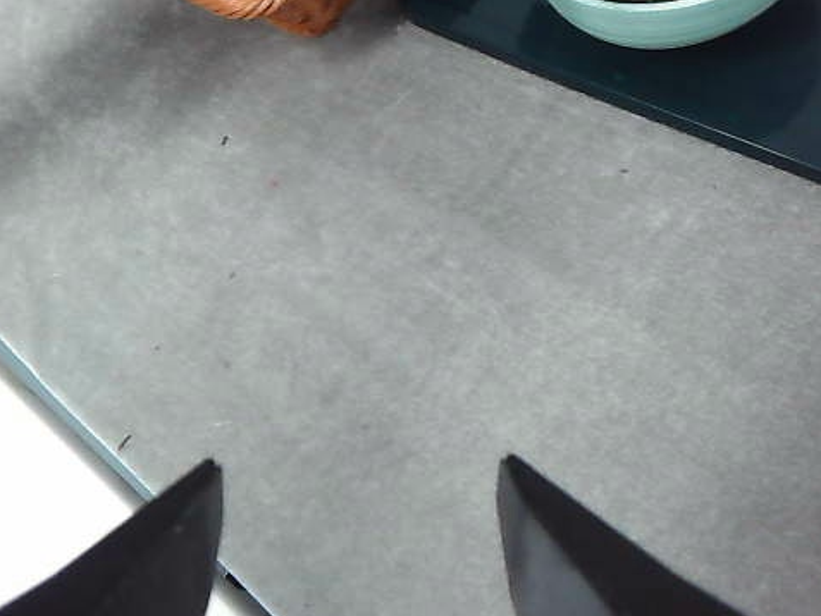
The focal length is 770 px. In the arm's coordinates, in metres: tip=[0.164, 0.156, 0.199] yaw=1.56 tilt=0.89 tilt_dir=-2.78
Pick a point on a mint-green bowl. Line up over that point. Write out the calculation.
Mint-green bowl: pixel (601, 19)
Spot straight below the gripper: (561, 581)
Gap right in the picture ≈ 0.043 m
Gap up in the picture ≈ 0.191 m
Picture right, in the arm's axes = (cos(yaw), sin(yaw)) = (cos(1.56), sin(1.56)) = (0.011, 1.000)
Picture up, in the arm's axes = (-sin(yaw), cos(yaw)) = (-1.000, 0.011)
Move = gap right × picture right + gap up × picture up = 0.043 × (0.011, 1.000) + 0.191 × (-1.000, 0.011) = (-0.191, 0.045) m
Target = tip + move = (0.164, 0.156) + (-0.191, 0.045) = (-0.027, 0.201) m
Distance to move = √((-0.191)² + 0.045²) = 0.196 m
Lined up before moving (within 0.02 m)? 0.196 ≥ 0.02, so no
